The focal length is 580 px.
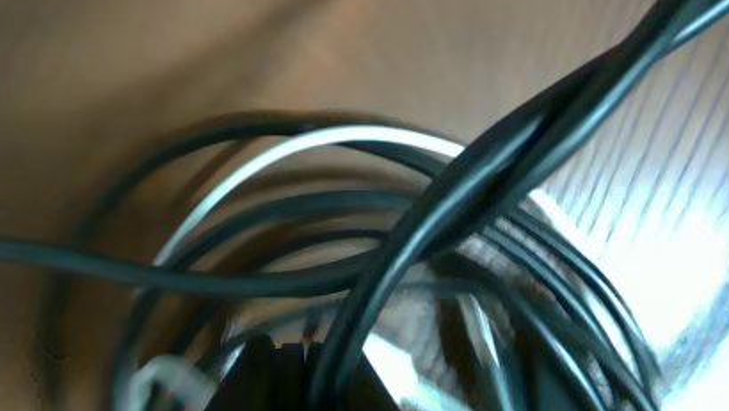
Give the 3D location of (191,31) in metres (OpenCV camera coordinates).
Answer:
(-0.050, -0.050, 0.159)

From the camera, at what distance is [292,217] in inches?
6.33

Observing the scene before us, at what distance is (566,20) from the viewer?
163 mm

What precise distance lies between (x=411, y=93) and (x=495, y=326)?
67 mm

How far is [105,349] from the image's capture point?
0.17 metres

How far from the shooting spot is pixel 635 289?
170 mm

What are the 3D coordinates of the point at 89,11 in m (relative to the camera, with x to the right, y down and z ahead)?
(-0.080, -0.057, 0.158)

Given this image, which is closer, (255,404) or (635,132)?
(255,404)

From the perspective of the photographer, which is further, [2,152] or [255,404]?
[2,152]

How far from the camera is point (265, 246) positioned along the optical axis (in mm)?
162

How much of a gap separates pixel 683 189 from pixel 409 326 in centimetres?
8.4

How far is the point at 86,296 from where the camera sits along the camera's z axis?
164 millimetres

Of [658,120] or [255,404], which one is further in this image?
[658,120]

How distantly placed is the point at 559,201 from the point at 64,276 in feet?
0.47

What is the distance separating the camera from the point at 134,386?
0.16 meters

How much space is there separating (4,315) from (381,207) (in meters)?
0.12

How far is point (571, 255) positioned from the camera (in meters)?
0.15

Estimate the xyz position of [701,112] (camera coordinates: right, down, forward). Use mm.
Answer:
(92, -26, 167)

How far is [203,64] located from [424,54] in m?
0.06

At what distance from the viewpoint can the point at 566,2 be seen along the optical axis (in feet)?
0.54

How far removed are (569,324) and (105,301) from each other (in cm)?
12.8
